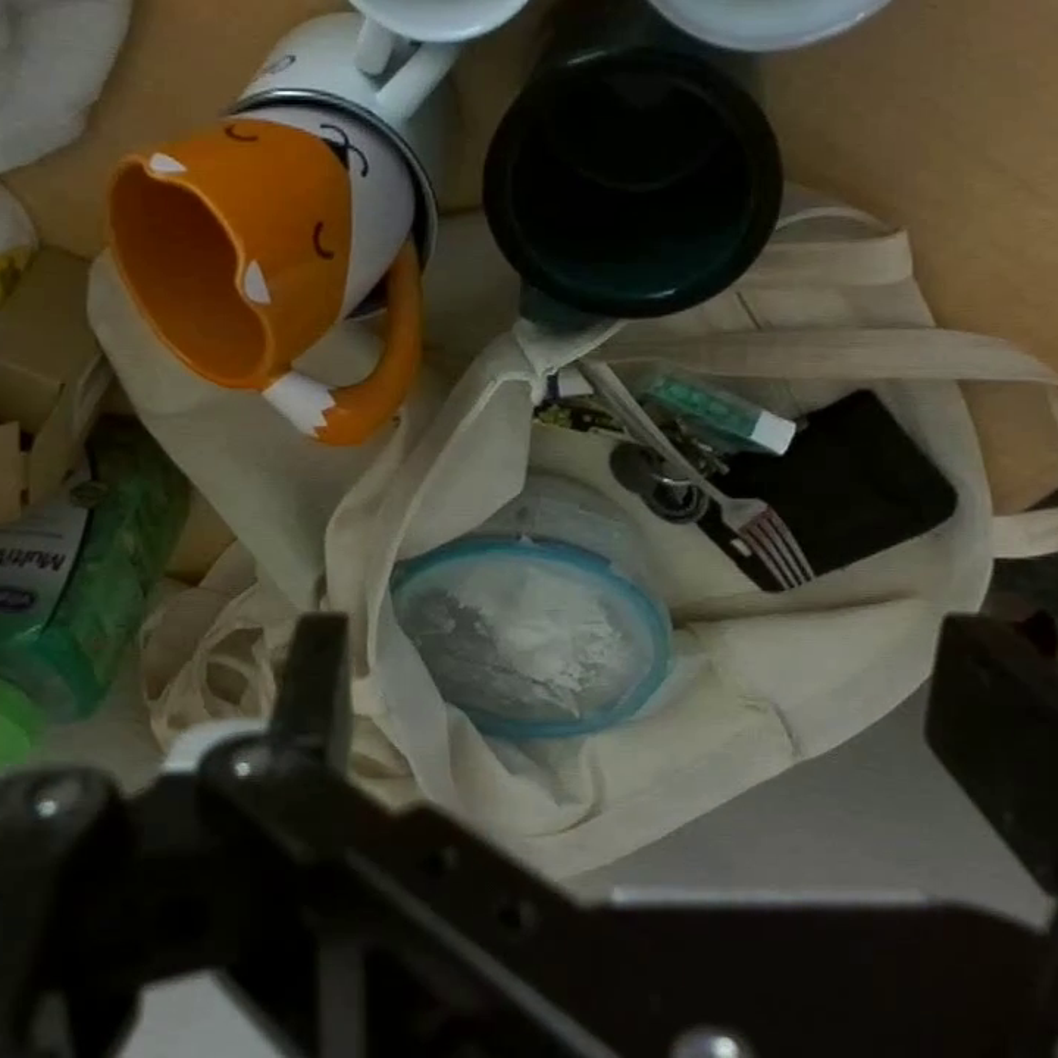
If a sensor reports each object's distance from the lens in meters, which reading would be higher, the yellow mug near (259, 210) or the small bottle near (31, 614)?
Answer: the small bottle
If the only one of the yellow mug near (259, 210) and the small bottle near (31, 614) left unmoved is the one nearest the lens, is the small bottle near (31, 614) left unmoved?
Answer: no
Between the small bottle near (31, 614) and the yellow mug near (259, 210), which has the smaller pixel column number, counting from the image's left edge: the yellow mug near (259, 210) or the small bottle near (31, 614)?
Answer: the small bottle
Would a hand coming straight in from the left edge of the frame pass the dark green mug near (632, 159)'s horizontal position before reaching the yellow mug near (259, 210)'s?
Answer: no
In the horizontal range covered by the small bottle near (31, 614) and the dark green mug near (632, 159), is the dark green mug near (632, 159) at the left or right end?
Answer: right
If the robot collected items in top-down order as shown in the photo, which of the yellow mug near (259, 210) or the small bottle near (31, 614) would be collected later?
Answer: the small bottle
